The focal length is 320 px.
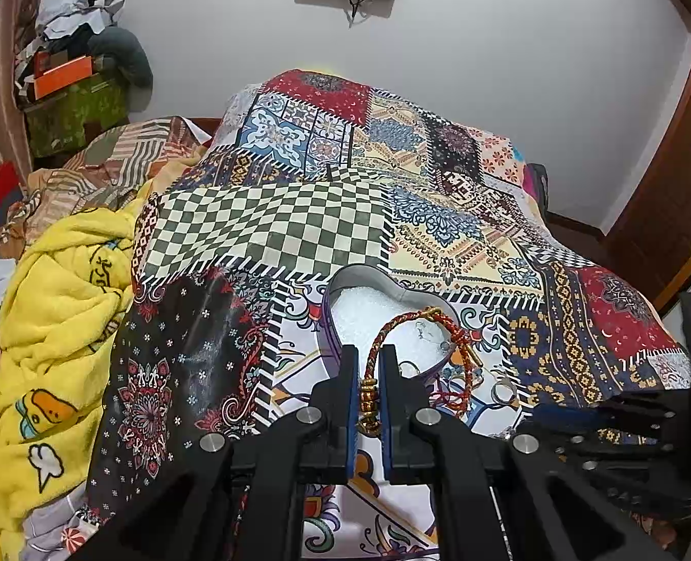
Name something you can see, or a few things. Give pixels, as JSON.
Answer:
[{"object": "purple heart-shaped box", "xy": [396, 325]}]

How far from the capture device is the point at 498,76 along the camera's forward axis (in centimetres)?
112.2

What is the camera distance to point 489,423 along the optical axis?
19.3 cm

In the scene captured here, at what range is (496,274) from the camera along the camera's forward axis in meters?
0.285

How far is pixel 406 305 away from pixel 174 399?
18.6 centimetres

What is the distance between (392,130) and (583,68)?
4.528ft

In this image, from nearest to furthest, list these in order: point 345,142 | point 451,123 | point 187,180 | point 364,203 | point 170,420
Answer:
point 170,420, point 364,203, point 187,180, point 345,142, point 451,123

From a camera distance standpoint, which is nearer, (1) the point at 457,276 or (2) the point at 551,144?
(1) the point at 457,276

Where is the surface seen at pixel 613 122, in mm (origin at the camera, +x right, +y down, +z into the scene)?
(1547, -933, 1149)

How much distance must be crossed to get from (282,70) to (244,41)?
239mm

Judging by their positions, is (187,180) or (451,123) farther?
(451,123)

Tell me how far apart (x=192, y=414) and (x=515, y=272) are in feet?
1.041

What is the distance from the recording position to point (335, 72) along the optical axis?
117.3 centimetres

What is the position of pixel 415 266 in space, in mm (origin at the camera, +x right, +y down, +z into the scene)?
(63, -13, 278)

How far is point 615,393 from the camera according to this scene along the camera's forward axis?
21.0 centimetres

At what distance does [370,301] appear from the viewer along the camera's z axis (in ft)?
0.752

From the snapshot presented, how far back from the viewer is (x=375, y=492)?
5.77 inches

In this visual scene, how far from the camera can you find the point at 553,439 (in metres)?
0.134
